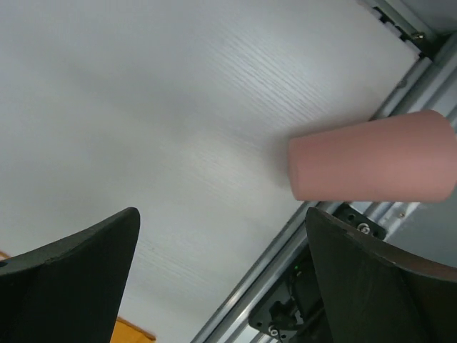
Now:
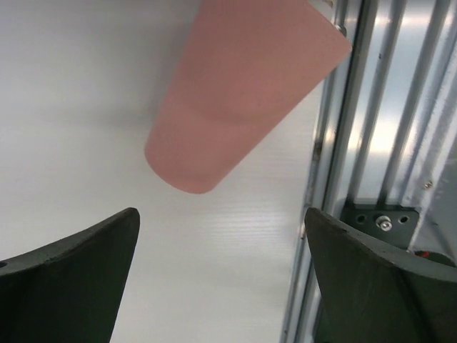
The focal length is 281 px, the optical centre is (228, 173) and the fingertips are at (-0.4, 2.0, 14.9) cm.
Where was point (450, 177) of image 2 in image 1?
[416, 219]
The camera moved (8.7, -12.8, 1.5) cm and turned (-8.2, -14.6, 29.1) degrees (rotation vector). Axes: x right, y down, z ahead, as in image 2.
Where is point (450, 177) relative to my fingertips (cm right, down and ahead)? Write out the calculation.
In image 1: (416, 219)
Lens distortion: small
With the camera's turn undone = (416, 219) rotated by (8.2, 14.6, -29.1) degrees = (532, 42)
Shift in y = 42 - 177 = -135 px
Pixels from centre = 42 - 173 = -131 px
Depth = (focal length * move down - pixels from centre * move ahead) / shift = (281 * (-12.8) - (-131) * 1.5) / (-135) = (-3596.8 - (-196.5)) / (-135) = -3400.3 / (-135) = 25.2 cm
Right of the camera ≈ 20.3 cm
Down from the camera ≈ 0.3 cm
From the fingertips = (right, down, depth) - fingertips = (20.3, 0.3, 25.2) - (-0.4, 2.0, 14.9) = (20.7, -1.7, 10.3) cm
If I closed now, would that point be between the fingertips? no
